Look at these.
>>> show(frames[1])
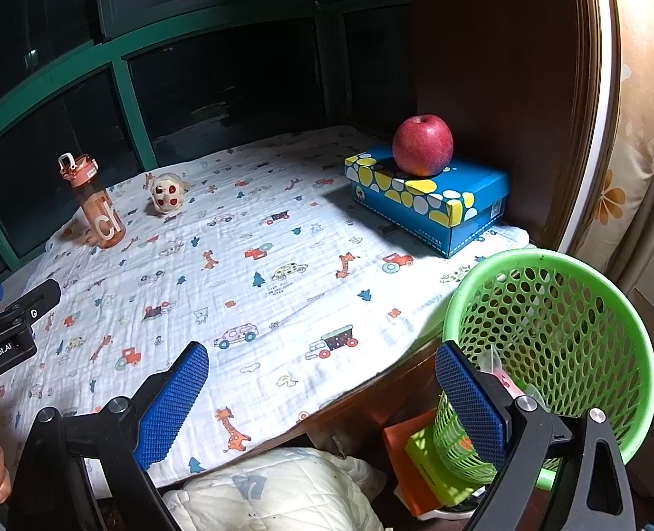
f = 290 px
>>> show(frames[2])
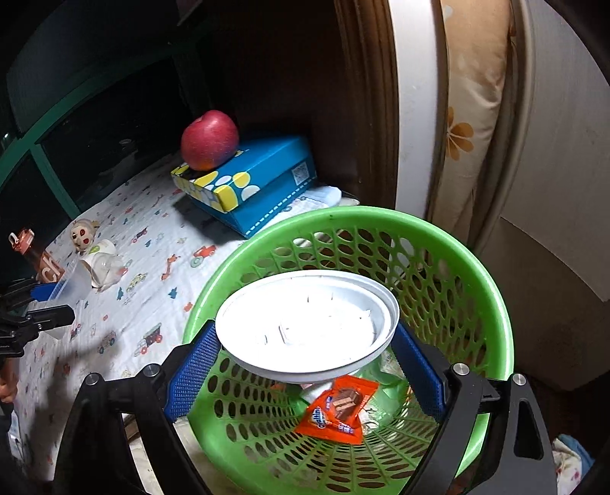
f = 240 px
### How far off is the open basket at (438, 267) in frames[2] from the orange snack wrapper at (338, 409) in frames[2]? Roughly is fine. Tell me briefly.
Somewhere around 21 centimeters.

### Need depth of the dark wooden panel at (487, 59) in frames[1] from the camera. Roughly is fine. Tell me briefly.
30 centimeters or so.

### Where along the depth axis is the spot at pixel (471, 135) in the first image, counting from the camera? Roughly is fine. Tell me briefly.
Approximately 40 centimeters.

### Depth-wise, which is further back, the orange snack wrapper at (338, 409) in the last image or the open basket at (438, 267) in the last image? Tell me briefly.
The orange snack wrapper is farther.

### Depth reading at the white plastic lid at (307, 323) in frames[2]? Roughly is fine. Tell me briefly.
I'd say 12 centimeters.

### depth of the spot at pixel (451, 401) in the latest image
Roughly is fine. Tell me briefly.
I'd say 5 centimeters.

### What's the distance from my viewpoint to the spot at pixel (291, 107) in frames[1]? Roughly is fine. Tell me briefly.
Close to 81 centimeters.

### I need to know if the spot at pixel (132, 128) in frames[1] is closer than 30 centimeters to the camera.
No.

